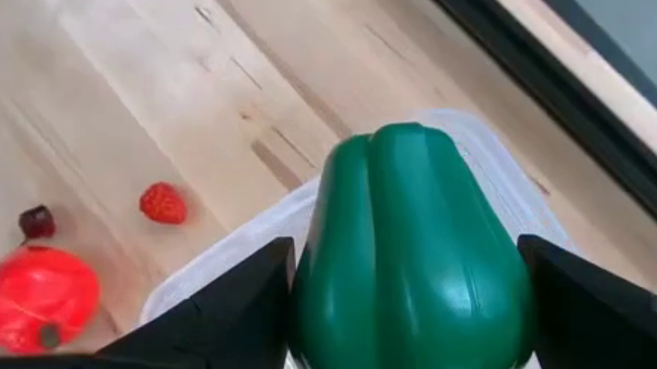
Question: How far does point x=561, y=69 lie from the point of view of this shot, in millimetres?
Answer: 260 mm

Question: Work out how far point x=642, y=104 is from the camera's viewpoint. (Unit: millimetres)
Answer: 254 mm

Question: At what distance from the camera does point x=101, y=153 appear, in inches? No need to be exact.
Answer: 13 in

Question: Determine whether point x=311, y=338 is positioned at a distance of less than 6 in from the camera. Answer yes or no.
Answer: yes

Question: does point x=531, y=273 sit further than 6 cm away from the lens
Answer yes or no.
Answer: yes

